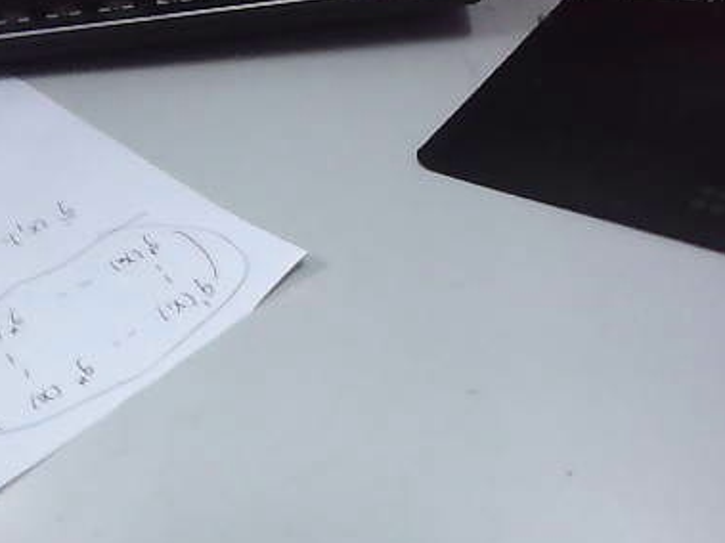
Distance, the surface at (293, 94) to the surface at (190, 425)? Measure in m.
0.174m.
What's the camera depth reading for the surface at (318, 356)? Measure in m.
0.257m.
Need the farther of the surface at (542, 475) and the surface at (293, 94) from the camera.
The surface at (293, 94).
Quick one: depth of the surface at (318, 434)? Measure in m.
0.236m.
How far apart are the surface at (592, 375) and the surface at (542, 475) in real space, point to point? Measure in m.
0.037m.
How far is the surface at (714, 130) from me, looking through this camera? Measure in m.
0.325m.
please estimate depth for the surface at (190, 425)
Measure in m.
0.241m.
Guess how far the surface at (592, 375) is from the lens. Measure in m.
0.246m.
